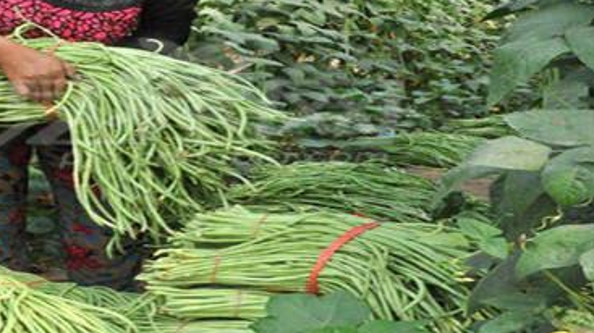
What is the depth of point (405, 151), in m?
3.58
